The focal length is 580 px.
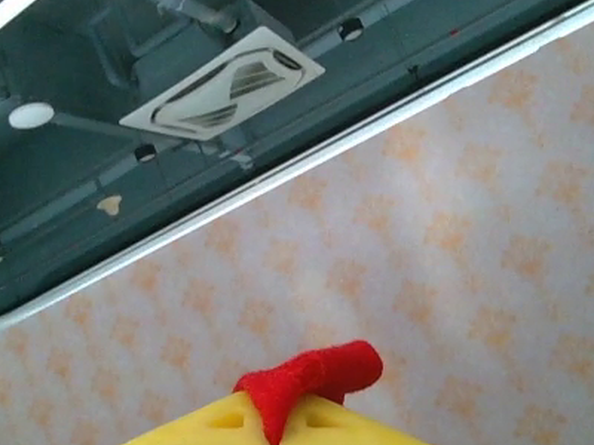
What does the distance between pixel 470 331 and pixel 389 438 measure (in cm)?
67.4

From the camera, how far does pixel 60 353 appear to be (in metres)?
0.92

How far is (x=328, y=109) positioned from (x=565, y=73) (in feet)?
10.85

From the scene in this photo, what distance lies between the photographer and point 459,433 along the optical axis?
2.339 ft

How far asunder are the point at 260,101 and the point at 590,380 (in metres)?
3.05

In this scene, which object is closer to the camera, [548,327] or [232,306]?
[548,327]

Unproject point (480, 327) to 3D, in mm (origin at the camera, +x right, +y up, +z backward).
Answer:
(220, -125, -707)

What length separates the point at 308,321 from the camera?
781 millimetres

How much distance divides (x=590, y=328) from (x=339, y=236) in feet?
1.02

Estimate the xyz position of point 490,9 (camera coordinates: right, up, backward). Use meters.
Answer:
(1.238, 1.365, -3.687)

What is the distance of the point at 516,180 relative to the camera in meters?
0.70

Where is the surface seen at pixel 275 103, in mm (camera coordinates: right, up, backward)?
(-145, 799, -3847)

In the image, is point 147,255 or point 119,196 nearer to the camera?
point 147,255

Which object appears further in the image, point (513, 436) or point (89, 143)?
point (89, 143)

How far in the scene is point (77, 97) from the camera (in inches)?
116.78

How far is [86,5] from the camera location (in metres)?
2.63

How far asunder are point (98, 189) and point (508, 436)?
355.3 cm

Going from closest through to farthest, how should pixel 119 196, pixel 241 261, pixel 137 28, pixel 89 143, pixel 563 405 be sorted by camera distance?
pixel 563 405, pixel 241 261, pixel 137 28, pixel 89 143, pixel 119 196

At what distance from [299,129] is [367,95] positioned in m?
0.52

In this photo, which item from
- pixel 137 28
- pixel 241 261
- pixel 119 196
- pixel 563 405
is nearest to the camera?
pixel 563 405

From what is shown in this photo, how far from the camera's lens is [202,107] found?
128.10 inches

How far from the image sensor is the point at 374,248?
2.469ft

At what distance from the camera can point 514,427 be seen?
27.26 inches
